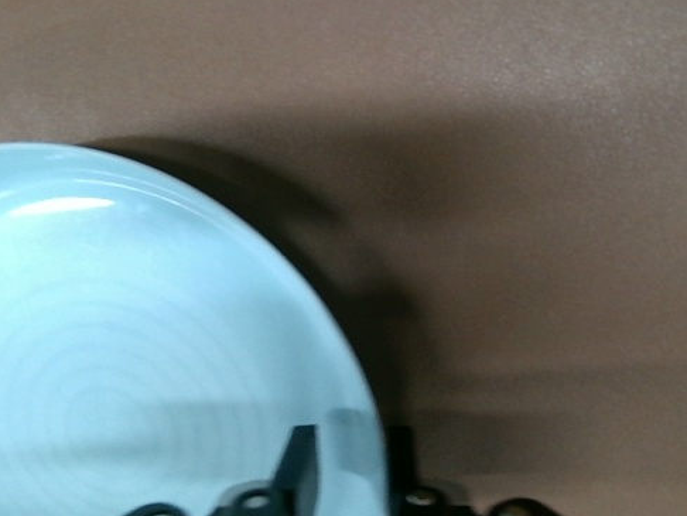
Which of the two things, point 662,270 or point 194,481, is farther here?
point 194,481

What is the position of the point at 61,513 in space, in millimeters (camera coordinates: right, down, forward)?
(-92, 84, 185)

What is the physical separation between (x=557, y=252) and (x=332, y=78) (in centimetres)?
7.5

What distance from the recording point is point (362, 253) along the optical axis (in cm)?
15.2

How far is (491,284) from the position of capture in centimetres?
14.7

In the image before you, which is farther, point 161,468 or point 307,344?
point 161,468

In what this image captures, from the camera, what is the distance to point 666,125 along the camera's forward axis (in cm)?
12.8

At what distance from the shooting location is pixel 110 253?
0.156 m

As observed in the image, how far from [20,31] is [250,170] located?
2.93 inches

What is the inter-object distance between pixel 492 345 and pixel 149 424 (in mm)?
105

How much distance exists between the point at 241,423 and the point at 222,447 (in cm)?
1.1

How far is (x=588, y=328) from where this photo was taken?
0.144 meters

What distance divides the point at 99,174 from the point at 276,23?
0.060 meters

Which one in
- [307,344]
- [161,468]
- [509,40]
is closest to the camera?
[509,40]

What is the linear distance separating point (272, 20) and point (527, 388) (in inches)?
4.77

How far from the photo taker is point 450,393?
15.6 cm

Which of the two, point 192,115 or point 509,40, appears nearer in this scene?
point 509,40

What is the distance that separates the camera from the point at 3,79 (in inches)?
6.37

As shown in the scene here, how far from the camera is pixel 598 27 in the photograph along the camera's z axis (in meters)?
0.126

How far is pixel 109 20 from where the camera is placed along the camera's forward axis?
0.151 m

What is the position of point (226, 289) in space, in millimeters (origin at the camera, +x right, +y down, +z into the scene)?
(-32, 9, 153)

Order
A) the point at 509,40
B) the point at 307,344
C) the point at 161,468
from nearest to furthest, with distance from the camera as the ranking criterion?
the point at 509,40 → the point at 307,344 → the point at 161,468

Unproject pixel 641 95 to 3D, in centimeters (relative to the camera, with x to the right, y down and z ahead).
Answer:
(7.3, -4.0, 12.8)
